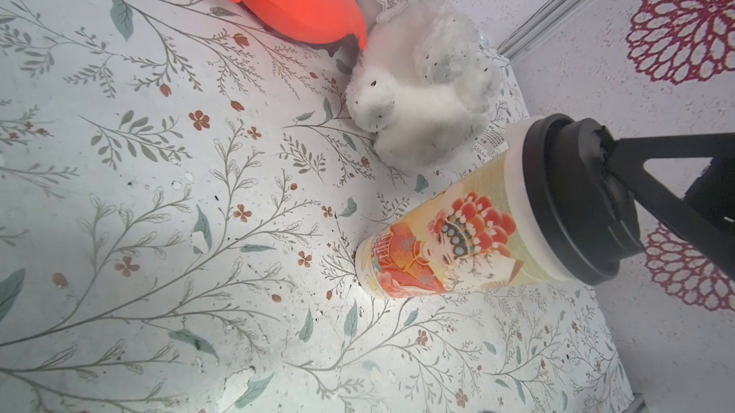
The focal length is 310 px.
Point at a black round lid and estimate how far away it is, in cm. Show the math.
Position in the image: (581, 203)
Endpoints: (553, 115), (608, 279)
Size in pixels = √((608 - 553)² + (279 - 115)²) = 173 px
Actual size ≈ 8.6 cm
Depth = focal length · actual size / size in pixels = 310 · 8.6 / 173 = 15.4 cm
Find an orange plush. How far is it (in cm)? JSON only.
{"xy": [312, 10], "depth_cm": 27.4}
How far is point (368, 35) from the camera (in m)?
0.346
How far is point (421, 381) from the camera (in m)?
0.295
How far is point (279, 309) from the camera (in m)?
0.241
